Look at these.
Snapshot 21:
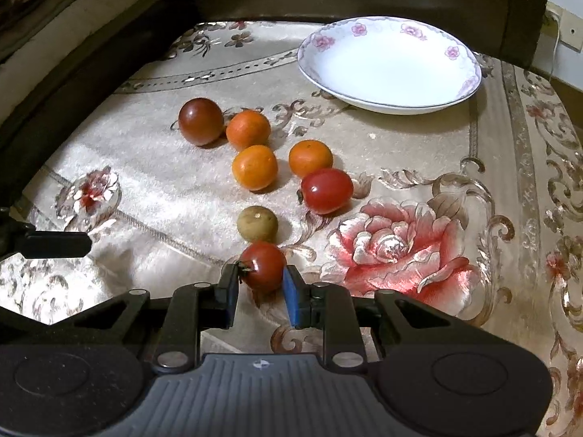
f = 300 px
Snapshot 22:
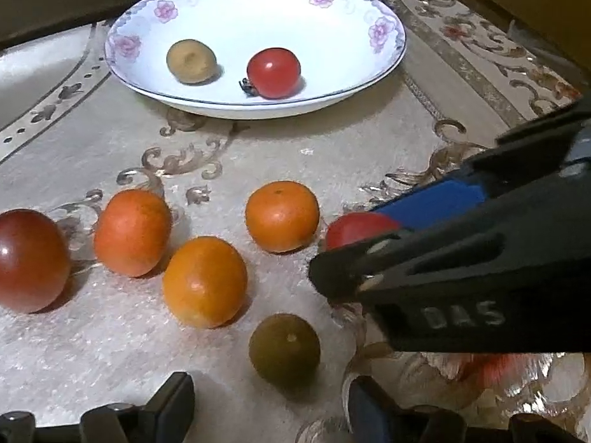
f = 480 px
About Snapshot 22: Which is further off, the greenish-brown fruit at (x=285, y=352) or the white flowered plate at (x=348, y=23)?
white flowered plate
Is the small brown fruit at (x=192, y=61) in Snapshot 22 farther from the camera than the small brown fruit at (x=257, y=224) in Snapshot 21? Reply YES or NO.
YES
